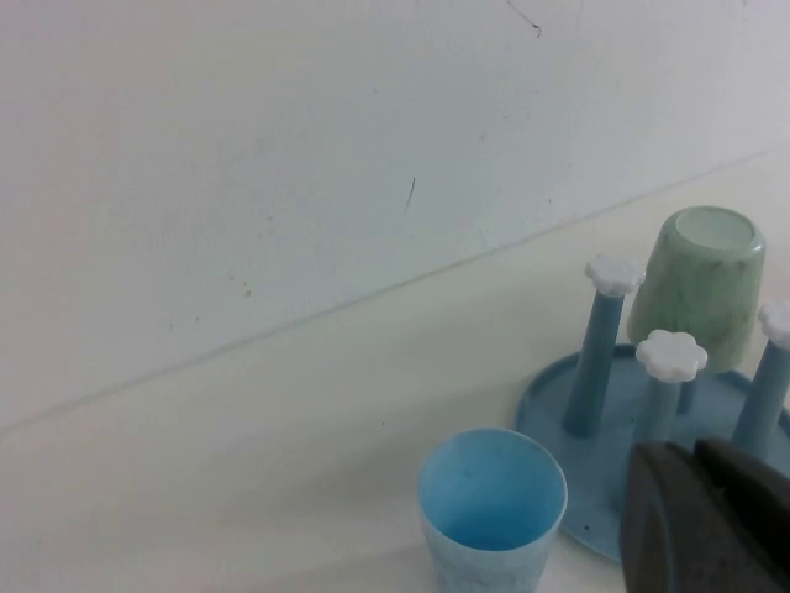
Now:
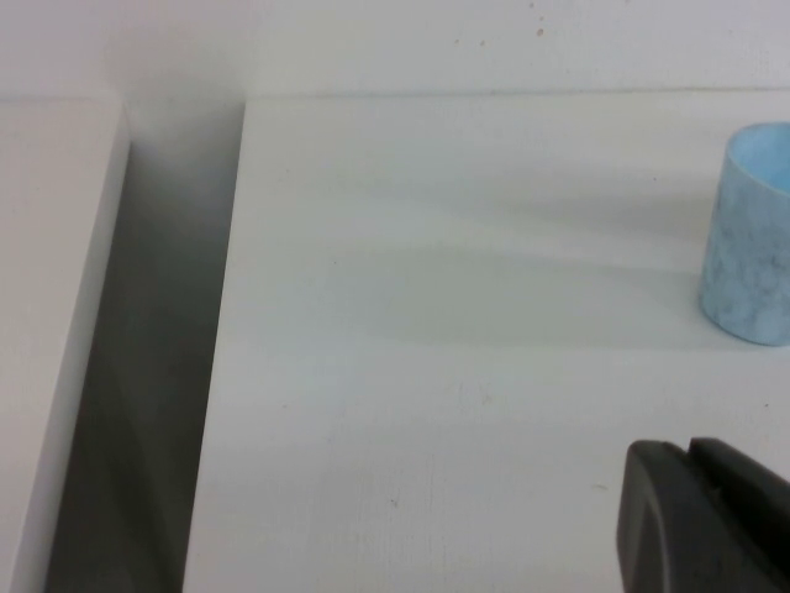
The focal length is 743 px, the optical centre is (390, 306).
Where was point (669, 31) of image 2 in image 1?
[360, 261]
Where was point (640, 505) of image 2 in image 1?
on the gripper
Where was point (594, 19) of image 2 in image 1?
[292, 274]
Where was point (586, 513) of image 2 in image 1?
out of view
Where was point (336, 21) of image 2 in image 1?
[46, 356]
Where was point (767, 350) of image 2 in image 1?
out of view
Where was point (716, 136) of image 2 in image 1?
[425, 352]
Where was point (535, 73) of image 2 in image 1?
[256, 327]
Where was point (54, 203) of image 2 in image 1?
out of view
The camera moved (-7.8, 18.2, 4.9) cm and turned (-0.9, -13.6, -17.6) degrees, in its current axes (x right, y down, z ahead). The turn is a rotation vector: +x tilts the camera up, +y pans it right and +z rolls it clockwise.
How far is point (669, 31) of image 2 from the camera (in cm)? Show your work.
Same point in image 1: (360, 261)
Lens distortion: small
Corrected for the turn = (360, 261) rotated by (0.9, 13.6, 17.6) degrees = (553, 269)
Shift in y = 269 - 31 = 238 px
Pixels from centre = 269 - 306 = -37 px
Depth = (focal length * move down - pixels from centre * move ahead) / shift = (743 * 18.2 - (-37) * 4.9) / 238 = (13522.6 - (-181.3)) / 238 = 13703.9 / 238 = 57.6 cm
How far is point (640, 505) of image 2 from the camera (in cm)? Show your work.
Same point in image 1: it moves with the camera, so can't triangulate
Estimated depth ≈ 10.3 cm
